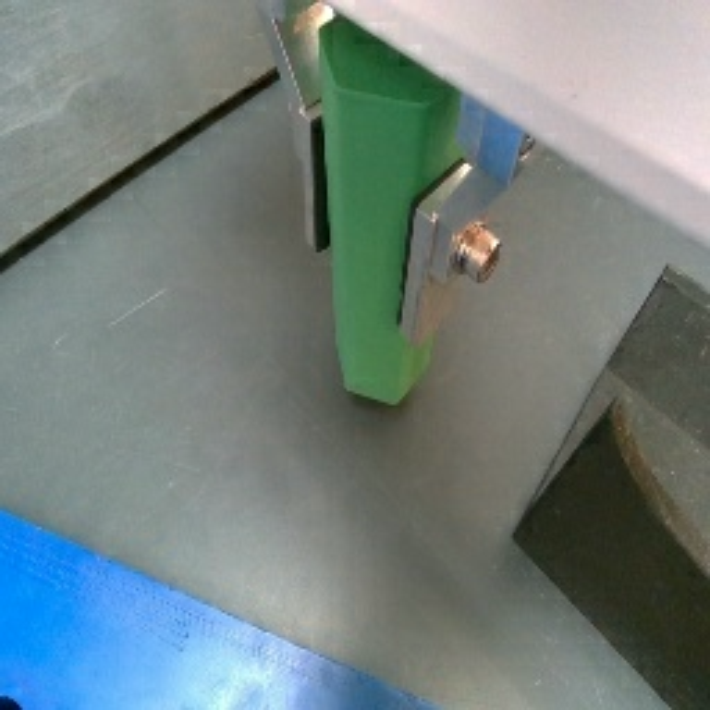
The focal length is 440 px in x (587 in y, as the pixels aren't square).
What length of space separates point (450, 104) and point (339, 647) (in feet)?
0.441

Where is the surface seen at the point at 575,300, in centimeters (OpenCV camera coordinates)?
(11.6, -2.2, 21.9)

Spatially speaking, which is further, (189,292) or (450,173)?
(189,292)

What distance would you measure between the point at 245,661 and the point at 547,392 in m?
0.153

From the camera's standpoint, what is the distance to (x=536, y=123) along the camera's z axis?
2.59 inches

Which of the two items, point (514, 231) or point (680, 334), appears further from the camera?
point (514, 231)

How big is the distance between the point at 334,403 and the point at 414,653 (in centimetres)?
8.1

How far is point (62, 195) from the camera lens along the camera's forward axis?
0.771ft

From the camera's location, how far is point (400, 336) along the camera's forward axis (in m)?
0.151

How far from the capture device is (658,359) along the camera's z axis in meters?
0.183

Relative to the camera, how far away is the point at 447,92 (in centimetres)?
10.0

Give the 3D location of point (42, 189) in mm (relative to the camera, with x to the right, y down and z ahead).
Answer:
(-162, -67, 230)

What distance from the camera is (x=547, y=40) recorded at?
2.53 inches

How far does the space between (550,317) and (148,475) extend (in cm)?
19.4

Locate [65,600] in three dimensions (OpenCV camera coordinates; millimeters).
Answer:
(-74, 48, 113)

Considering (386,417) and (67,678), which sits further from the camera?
(386,417)

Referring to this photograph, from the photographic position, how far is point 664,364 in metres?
0.182

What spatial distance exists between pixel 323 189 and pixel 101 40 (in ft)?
0.606

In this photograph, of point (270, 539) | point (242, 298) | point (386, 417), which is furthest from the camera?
point (242, 298)

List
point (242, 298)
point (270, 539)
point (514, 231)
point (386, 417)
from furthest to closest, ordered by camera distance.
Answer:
point (514, 231) → point (242, 298) → point (386, 417) → point (270, 539)

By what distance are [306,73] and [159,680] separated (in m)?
0.127

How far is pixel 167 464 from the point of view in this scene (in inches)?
7.13

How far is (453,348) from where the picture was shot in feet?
0.677
